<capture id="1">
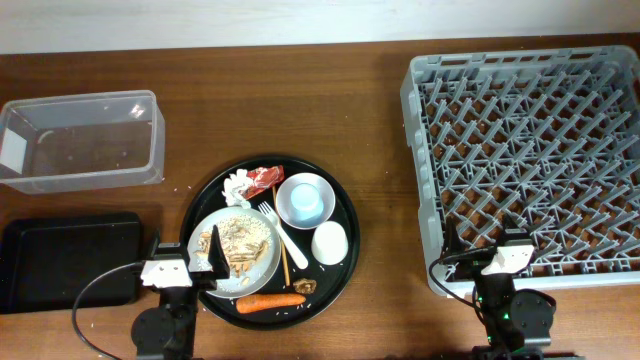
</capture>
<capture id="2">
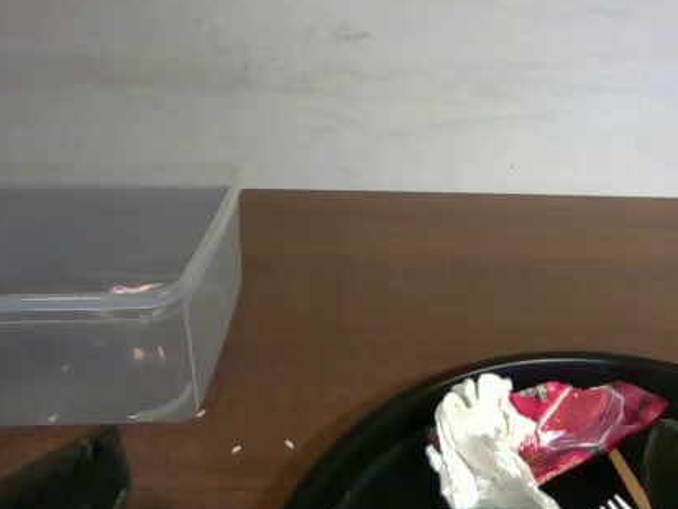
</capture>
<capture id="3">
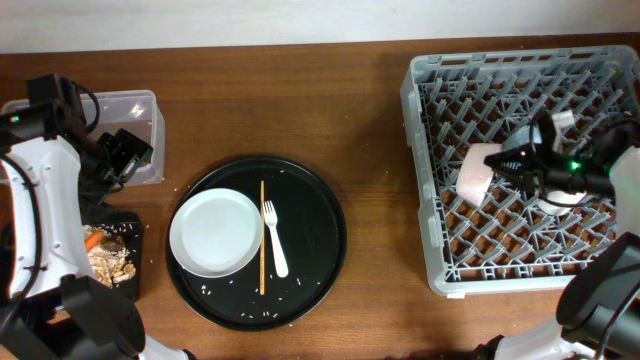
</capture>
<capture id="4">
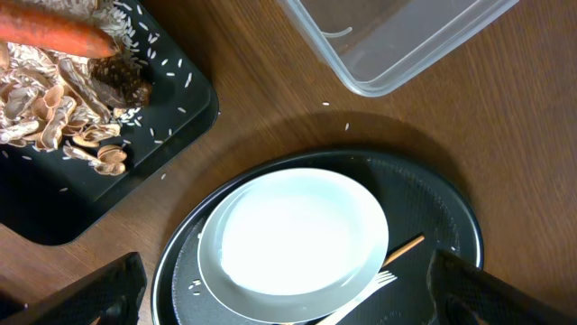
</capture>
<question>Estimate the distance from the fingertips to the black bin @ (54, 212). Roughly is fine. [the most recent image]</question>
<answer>10 inches</answer>
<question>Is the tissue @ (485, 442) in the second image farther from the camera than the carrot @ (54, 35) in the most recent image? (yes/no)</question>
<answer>yes</answer>
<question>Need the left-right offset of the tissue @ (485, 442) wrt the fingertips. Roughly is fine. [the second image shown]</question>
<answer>right 2 inches</answer>
